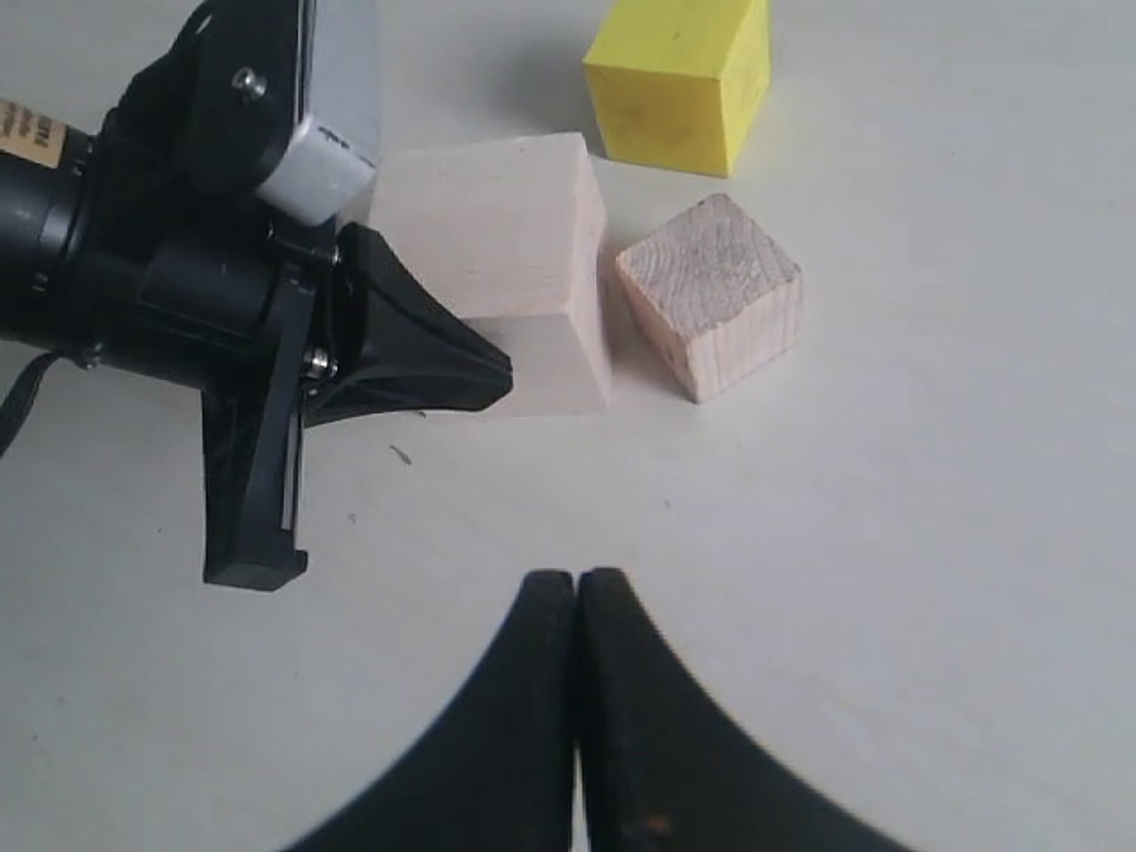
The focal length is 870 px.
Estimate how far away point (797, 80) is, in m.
0.411
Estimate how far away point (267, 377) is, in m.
0.232
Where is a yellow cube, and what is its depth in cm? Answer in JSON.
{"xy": [675, 80], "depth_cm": 35.4}
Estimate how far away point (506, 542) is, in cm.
34.2
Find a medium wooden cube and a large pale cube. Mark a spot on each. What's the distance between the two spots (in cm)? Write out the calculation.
Medium wooden cube: pixel (710, 293), depth ≈ 31.2 cm
Large pale cube: pixel (489, 220), depth ≈ 31.3 cm
Difference in the image plane ≈ 8.3 cm
Depth difference = 31.3 - 31.2 = 0.1 cm
Straight-line distance = sqrt(difference in the image plane^2 + depth difference^2) = sqrt(8.3^2 + 0.1^2) = 8.3 cm
